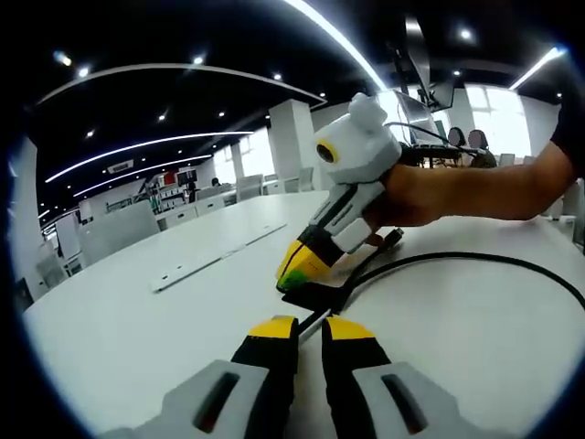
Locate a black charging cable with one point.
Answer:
(457, 255)

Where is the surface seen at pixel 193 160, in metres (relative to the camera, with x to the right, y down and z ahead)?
(-4.036, -2.306, 5.785)

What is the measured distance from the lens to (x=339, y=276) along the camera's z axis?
193mm

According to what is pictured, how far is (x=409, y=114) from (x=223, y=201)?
7.863 ft

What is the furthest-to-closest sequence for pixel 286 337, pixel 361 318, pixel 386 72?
pixel 386 72, pixel 361 318, pixel 286 337

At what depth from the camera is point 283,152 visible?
4.397 metres

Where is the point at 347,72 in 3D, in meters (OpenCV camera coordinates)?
(0.846, -3.072, 2.932)

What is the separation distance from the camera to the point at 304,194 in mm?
834

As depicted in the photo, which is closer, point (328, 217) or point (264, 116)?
point (328, 217)

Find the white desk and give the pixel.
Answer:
(110, 338)

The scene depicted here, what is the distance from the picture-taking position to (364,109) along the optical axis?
144 mm

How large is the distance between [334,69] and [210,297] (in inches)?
160.54

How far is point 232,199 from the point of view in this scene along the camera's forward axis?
2.627 m

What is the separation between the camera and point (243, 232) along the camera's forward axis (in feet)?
1.366

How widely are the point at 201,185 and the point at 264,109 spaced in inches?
136.67

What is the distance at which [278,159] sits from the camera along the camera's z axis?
14.930ft

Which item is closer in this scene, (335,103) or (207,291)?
(207,291)

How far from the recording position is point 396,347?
0.095 meters

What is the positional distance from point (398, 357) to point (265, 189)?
3.066 m
